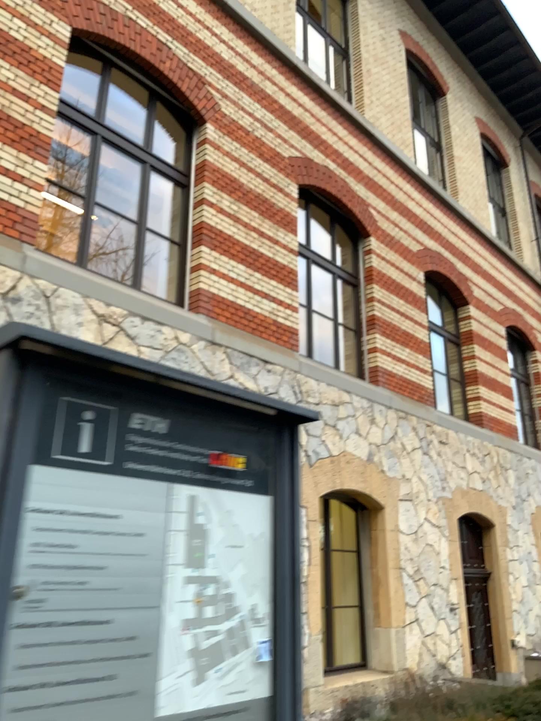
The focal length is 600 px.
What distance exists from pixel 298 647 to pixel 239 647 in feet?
0.72

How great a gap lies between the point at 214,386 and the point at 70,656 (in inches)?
31.4

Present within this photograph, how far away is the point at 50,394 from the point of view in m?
1.50

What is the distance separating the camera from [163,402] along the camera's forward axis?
178 centimetres

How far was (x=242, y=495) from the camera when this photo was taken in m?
1.93

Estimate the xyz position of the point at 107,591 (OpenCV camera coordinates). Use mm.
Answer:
(-403, 593, 1501)

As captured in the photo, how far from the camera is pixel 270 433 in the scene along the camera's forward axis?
208 centimetres

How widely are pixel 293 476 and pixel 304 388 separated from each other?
34 centimetres

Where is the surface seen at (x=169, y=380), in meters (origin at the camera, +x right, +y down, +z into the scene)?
(-0.29, 0.08, 1.74)

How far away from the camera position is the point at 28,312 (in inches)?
180

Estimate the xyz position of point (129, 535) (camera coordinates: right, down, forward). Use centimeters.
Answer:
(-37, 48, 159)

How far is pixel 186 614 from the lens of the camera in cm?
166

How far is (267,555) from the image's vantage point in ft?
6.38

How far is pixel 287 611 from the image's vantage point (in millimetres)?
1900

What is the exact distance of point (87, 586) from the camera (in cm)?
147
